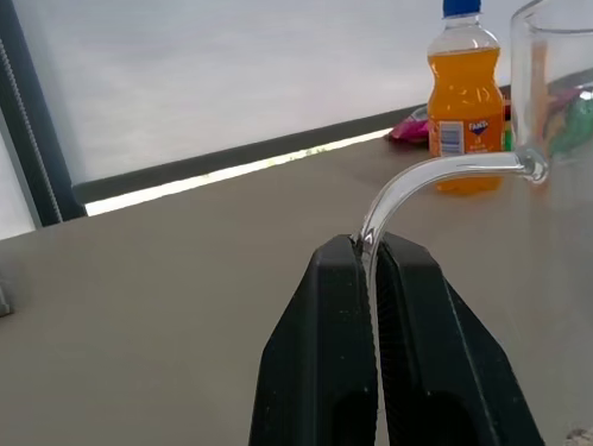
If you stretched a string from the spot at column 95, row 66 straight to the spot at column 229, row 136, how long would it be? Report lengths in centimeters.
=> 20.0 cm
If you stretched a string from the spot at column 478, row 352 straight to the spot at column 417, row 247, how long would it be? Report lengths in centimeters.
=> 2.7 cm
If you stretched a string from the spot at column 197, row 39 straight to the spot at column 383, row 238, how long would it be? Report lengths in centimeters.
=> 63.2 cm
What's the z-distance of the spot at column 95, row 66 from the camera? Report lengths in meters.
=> 0.609 m
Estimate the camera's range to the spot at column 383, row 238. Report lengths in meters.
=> 0.092 m
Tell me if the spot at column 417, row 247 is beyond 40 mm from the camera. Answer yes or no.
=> yes
